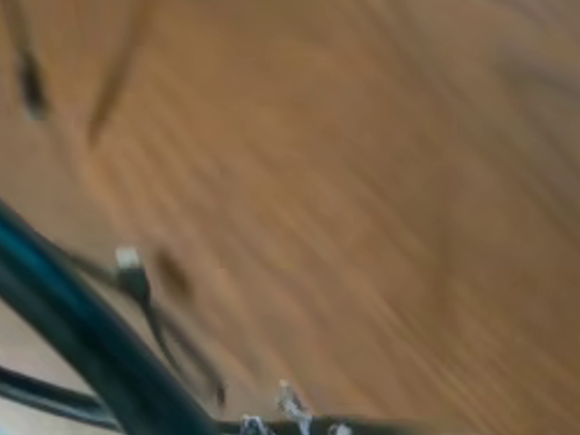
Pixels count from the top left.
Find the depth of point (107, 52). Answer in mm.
About 486mm.
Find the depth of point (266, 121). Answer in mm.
About 465mm.
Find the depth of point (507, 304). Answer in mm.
About 422mm.
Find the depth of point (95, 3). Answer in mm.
About 499mm.
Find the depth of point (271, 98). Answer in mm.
About 470mm.
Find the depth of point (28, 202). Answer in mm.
About 454mm.
